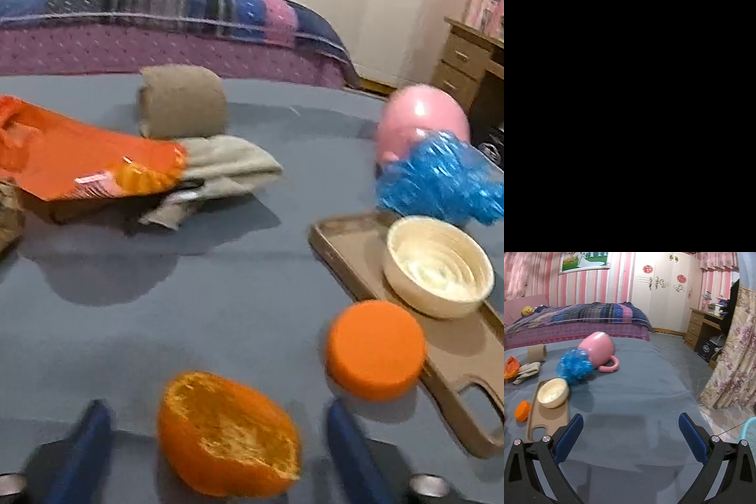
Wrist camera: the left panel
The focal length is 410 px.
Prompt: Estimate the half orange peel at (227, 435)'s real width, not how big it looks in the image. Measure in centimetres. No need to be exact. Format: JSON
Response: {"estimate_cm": 4}

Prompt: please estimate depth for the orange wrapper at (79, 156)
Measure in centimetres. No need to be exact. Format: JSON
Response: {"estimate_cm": 19}

